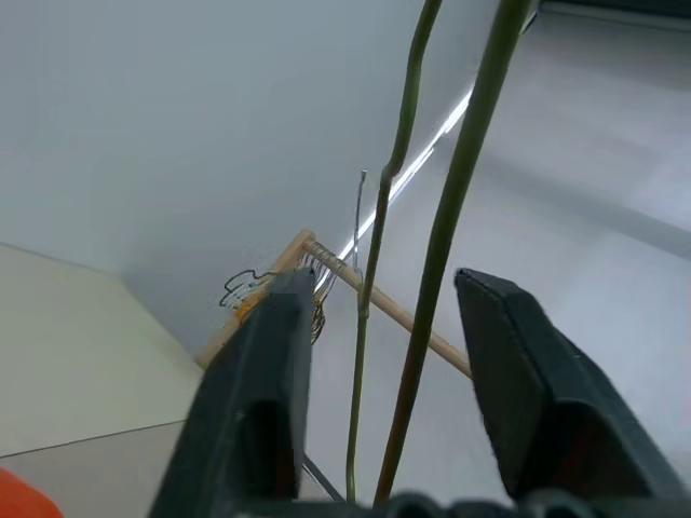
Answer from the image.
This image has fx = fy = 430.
1. I want to know how far the spot at (50, 217) is from the camera. In metres, please. Tell me briefly.
About 0.644 meters from the camera.
2. So how far away from us is the spot at (604, 393) in this picture? In metres, please. Tell me briefly.
Its depth is about 0.066 meters.
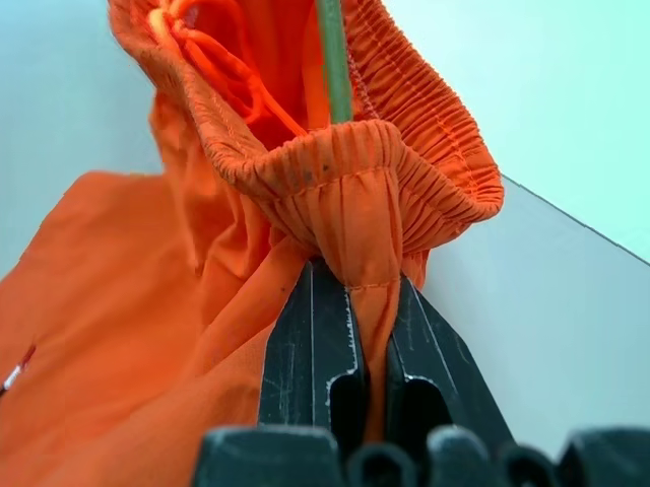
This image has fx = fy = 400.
3. I want to know how far the spot at (364, 214) is from the camera. In metres, please. Tell me briefly.
About 0.066 meters from the camera.
4. So how far away from us is the spot at (359, 127) in this picture? In metres, please. Tell me briefly.
Its depth is about 0.063 meters.
